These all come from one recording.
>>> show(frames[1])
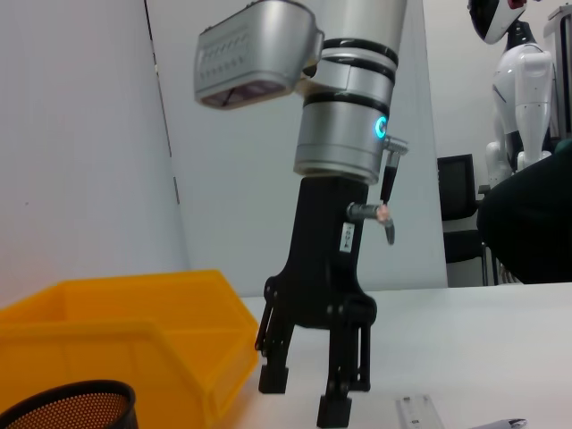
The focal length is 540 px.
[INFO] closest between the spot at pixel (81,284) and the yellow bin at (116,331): The yellow bin at (116,331)
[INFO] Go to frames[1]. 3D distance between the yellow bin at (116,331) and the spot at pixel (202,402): 3.4 in
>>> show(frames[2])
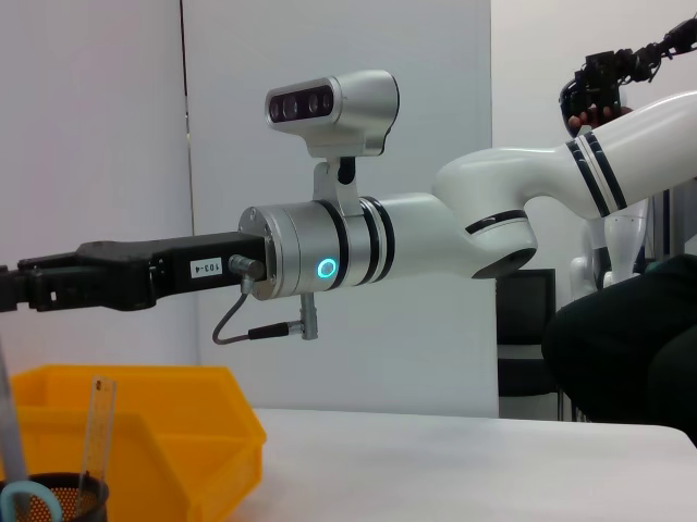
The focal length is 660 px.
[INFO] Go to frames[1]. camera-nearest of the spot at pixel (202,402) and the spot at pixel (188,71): The spot at pixel (202,402)
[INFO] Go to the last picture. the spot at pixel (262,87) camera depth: 34.1 in
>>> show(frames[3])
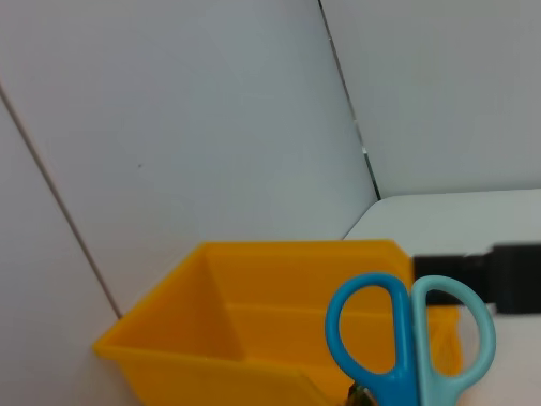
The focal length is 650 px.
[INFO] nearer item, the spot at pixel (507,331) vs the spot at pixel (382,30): The spot at pixel (507,331)
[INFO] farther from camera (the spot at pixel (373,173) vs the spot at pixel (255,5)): The spot at pixel (373,173)
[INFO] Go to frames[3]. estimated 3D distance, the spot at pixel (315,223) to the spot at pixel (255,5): 9.3 in
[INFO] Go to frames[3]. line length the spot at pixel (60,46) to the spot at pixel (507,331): 15.7 in
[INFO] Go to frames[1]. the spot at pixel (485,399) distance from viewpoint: 18.3 in
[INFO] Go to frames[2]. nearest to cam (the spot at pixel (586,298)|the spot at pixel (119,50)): The spot at pixel (119,50)
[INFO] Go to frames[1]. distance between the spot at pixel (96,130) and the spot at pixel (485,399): 20.7 in
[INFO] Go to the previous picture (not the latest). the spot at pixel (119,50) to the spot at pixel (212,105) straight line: 6.2 in
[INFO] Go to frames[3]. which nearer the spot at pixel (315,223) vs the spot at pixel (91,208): The spot at pixel (91,208)
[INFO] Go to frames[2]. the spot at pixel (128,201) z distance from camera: 29.9 in
